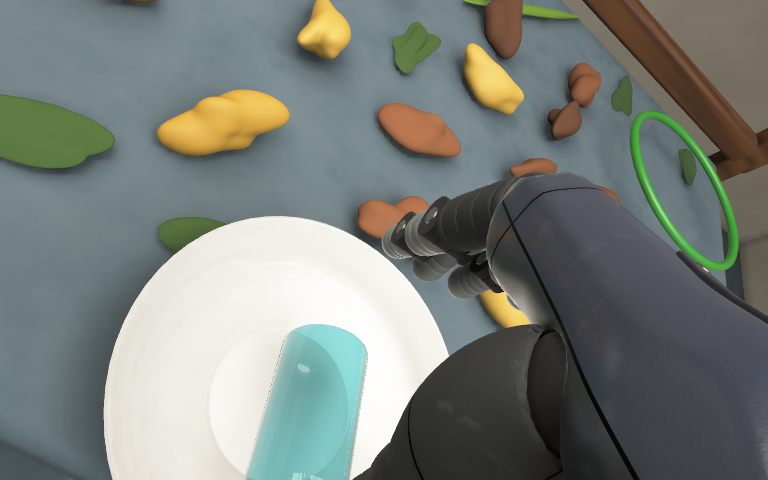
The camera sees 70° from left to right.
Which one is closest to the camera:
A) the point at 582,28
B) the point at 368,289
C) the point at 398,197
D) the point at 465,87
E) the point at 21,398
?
the point at 21,398

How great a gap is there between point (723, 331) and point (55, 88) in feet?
1.49

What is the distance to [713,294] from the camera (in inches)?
3.54

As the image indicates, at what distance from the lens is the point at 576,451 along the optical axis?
0.266 ft

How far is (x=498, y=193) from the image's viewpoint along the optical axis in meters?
0.15

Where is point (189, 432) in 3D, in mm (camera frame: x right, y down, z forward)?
(-127, 125, 360)

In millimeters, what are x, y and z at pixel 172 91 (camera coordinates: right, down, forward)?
(-176, -124, 461)

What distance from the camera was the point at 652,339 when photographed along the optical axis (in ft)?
0.26

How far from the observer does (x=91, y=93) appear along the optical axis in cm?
41.9

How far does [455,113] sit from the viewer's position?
2.243 feet

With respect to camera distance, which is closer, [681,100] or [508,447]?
[508,447]

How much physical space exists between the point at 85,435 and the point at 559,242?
0.34m

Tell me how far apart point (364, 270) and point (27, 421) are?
0.815 feet

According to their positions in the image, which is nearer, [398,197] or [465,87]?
[398,197]

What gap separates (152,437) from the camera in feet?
1.12

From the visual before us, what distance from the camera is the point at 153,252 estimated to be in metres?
0.40

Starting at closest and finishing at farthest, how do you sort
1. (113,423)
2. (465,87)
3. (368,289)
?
(113,423), (368,289), (465,87)

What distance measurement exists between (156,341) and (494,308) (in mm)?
335

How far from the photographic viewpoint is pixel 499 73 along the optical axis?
700 mm

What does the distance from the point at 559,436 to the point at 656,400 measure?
22mm

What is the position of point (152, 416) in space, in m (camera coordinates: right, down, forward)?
(-0.145, 0.110, 0.345)

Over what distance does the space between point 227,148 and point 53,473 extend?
2.620ft

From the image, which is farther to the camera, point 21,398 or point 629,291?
point 21,398
